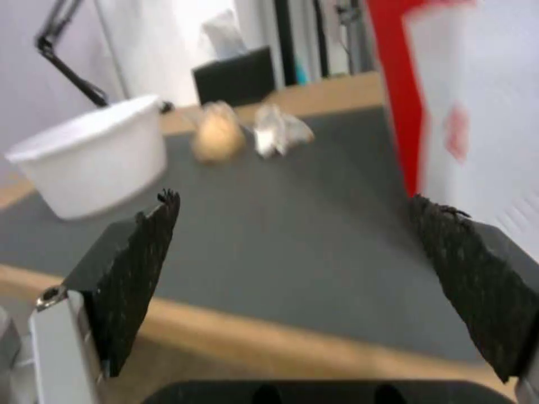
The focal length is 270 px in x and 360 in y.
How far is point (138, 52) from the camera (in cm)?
98.5
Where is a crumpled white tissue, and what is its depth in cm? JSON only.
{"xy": [278, 131], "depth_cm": 42.2}
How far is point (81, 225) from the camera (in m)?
0.421
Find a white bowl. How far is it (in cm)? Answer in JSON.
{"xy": [93, 163], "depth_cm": 38.4}
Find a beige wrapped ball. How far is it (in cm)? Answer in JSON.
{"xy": [218, 135], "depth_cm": 44.7}
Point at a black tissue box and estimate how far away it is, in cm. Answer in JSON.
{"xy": [236, 79], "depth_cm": 73.5}
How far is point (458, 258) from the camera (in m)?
0.091
